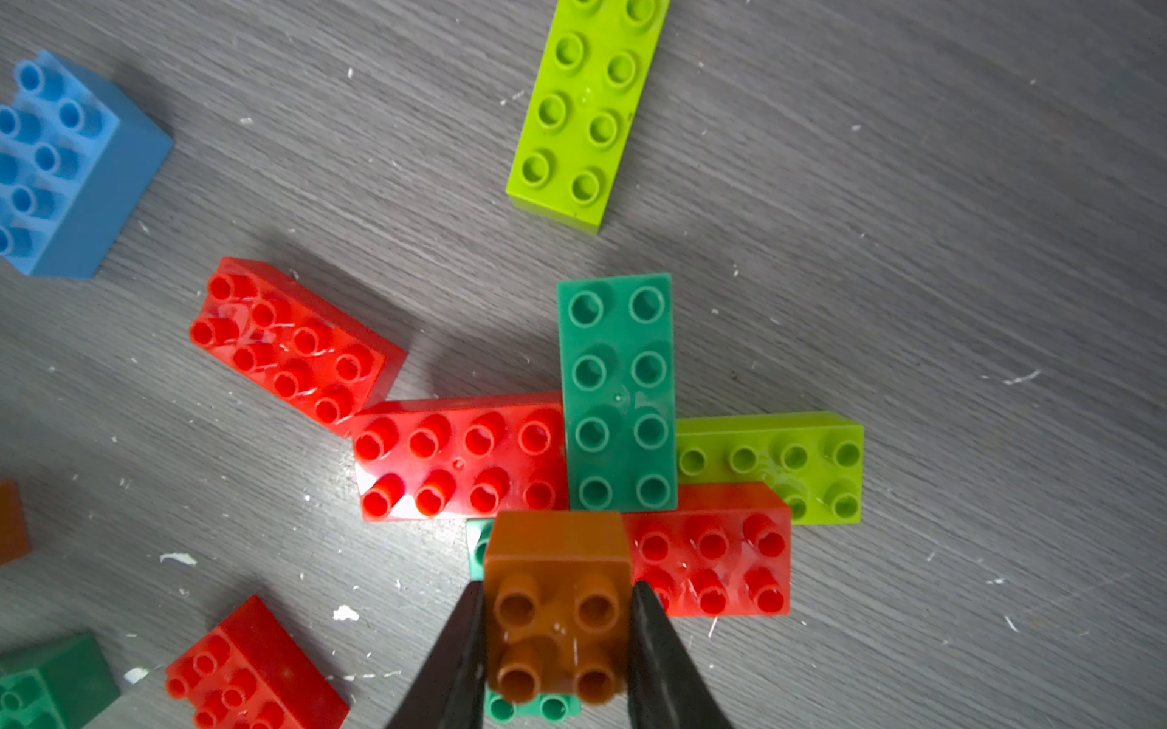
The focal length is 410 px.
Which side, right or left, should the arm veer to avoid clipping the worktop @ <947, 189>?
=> left
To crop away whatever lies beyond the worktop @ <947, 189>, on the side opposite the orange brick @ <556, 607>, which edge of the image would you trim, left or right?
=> right
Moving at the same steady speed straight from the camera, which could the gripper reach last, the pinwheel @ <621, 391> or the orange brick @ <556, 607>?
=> the pinwheel
